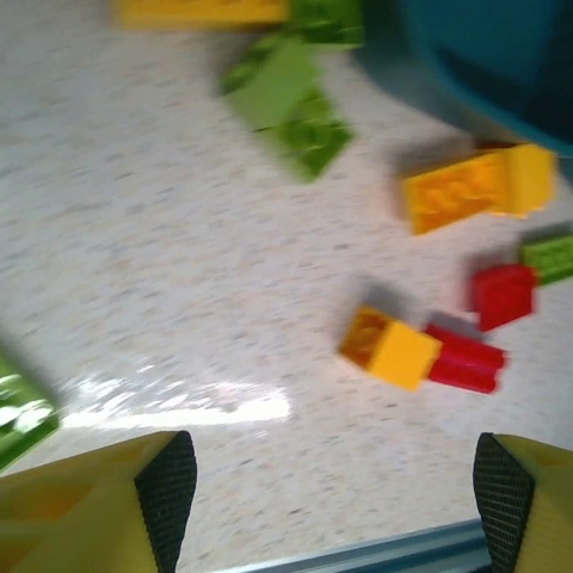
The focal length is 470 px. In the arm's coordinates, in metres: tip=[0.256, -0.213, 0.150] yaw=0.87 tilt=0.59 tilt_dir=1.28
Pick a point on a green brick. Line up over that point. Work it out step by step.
Green brick: at (558, 259)
Spot straight below the gripper: (174, 296)
Error right in the image: about 0.261 m
Error up in the image: about -0.006 m (measured in the arm's xy plane; from this camera angle, the point appears above the landing spot)
Image right, in the arm's axes = (cos(yaw), sin(yaw)) = (cos(0.87), sin(0.87)) = (0.645, 0.764)
Image up, in the arm's axes = (-sin(yaw), cos(yaw)) = (-0.764, 0.645)
Move = error right * image right + error up * image up = 0.261 * (0.645, 0.764) + (-0.006) * (-0.764, 0.645) = (0.173, 0.196) m
New position = tip + move = (0.256, -0.213) + (0.173, 0.196) = (0.429, -0.017) m
Distance to move = sqrt(0.173^2 + 0.196^2) = 0.261 m
Lined up to begin with (within 0.02 m)? 0.261 >= 0.02, so no
